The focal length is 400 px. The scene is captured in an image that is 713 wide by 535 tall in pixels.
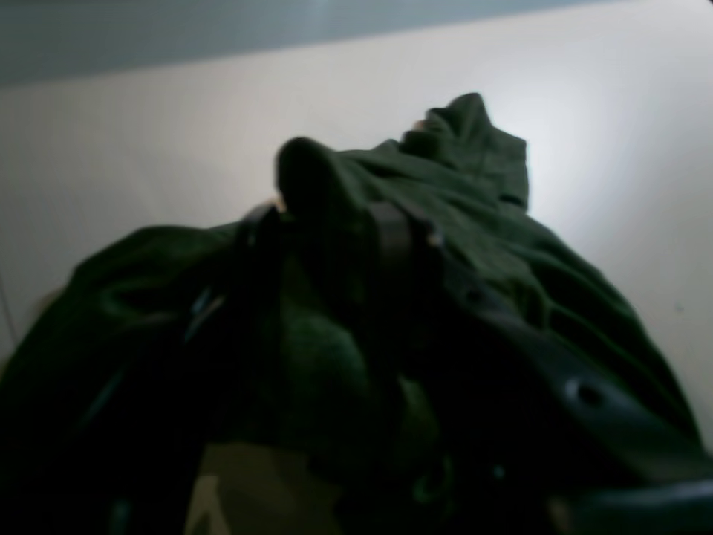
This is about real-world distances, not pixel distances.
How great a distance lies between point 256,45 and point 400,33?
14.2 centimetres

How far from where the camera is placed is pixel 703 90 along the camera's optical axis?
496 mm

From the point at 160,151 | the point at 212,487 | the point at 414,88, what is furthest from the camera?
the point at 414,88

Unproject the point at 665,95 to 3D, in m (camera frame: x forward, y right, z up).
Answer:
(0.462, 0.341, 0.190)

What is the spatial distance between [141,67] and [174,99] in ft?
0.115

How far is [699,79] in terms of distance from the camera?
1.672 ft

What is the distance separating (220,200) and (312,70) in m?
0.148

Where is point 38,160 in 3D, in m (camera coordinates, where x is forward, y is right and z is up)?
(0.216, -0.179, 0.060)

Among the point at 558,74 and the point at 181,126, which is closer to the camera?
the point at 181,126

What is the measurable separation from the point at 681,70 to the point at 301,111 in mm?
500

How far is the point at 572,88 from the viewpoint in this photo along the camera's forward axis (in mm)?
411

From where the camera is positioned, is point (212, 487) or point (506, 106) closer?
point (212, 487)

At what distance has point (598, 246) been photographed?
30.7 cm

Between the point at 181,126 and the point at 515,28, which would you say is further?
the point at 515,28

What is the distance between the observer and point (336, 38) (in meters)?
0.348

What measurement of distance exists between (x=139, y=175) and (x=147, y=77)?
0.272ft

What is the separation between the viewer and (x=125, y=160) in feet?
0.762

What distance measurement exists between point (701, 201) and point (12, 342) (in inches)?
20.45

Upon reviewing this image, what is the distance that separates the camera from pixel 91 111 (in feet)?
0.788

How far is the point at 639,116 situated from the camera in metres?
0.422

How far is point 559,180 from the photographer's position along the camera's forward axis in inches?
12.98

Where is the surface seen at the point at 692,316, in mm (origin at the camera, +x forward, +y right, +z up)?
(300, 241, -36)

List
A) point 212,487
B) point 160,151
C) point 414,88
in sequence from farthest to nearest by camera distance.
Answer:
1. point 414,88
2. point 160,151
3. point 212,487
